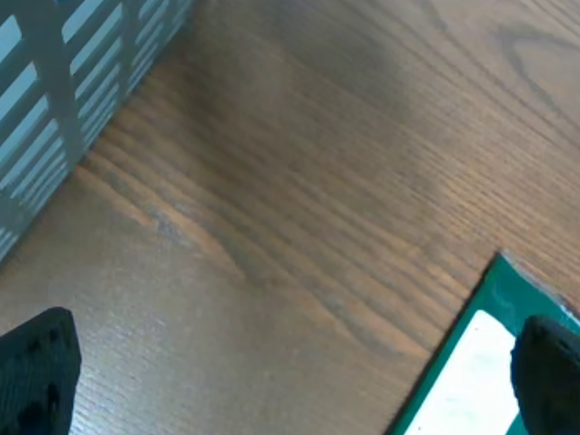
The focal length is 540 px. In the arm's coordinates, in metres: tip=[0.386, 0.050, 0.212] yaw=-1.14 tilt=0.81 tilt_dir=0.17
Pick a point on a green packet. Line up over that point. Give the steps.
Green packet: pixel (460, 410)
Going straight down, the gripper lands at: (181, 332)
Error right in the picture ≈ 0.167 m
Error up in the picture ≈ -0.044 m
Picture right, in the arm's axes = (cos(yaw), sin(yaw)) = (cos(-1.14), sin(-1.14)) = (0.418, -0.909)
Picture up, in the arm's axes = (-sin(yaw), cos(yaw)) = (0.909, 0.418)
Move = error right × picture right + error up × picture up = 0.167 × (0.418, -0.909) + (-0.044) × (0.909, 0.418) = (0.030, -0.170) m
Target = tip + move = (0.386, 0.050) + (0.030, -0.170) = (0.416, -0.120) m
Distance to move = √(0.030² + (-0.170)²) = 0.173 m
Lined up to begin with (within 0.02 m)? 0.173 ≥ 0.02, so no
